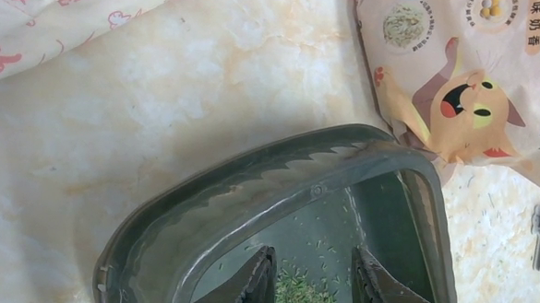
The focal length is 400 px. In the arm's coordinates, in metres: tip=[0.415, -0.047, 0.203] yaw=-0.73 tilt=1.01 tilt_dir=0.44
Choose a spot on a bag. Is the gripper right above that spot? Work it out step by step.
Bag: at (522, 73)
Going straight down, the gripper lands at: (242, 247)
Error right in the image: about 0.221 m
Error up in the image: about 0.129 m
Image right, in the arm's axes = (cos(yaw), sin(yaw)) = (cos(-0.73), sin(-0.73)) = (0.745, -0.667)
Image up, in the arm's axes = (-sin(yaw), cos(yaw)) = (0.667, 0.745)
Move = error right * image right + error up * image up = 0.221 * (0.745, -0.667) + 0.129 * (0.667, 0.745) = (0.251, -0.051) m
Goal = tip + move = (0.415, -0.047) + (0.251, -0.051) = (0.666, -0.098) m
Distance to move = sqrt(0.251^2 + (-0.051)^2) = 0.256 m
Lined up (within 0.02 m)? 0.256 >= 0.02, so no
